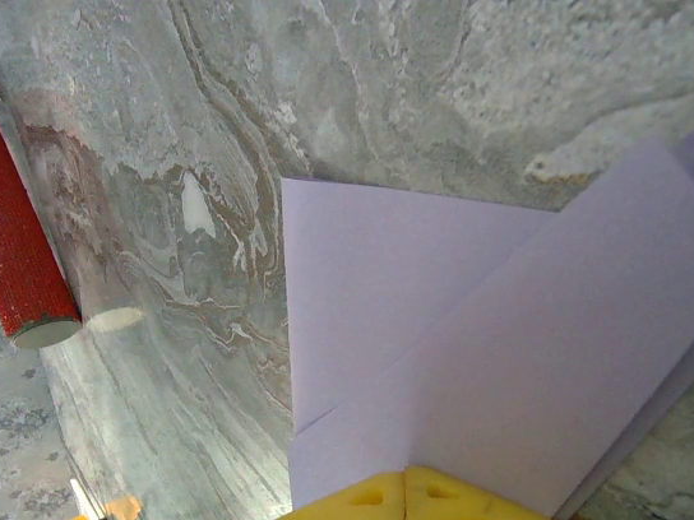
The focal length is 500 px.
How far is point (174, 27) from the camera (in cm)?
12.5
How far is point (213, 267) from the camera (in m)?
0.14
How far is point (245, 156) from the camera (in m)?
0.11
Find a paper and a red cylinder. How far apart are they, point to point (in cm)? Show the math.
Paper: pixel (508, 382), depth ≈ 7.2 cm
Red cylinder: pixel (32, 298), depth ≈ 29.8 cm
Offset across the image ≈ 23.9 cm
Depth offset = 29.8 - 7.2 = 22.6 cm
Straight-line distance = √(offset across the image² + depth offset²) = √(23.9² + 22.6²) = 32.9 cm
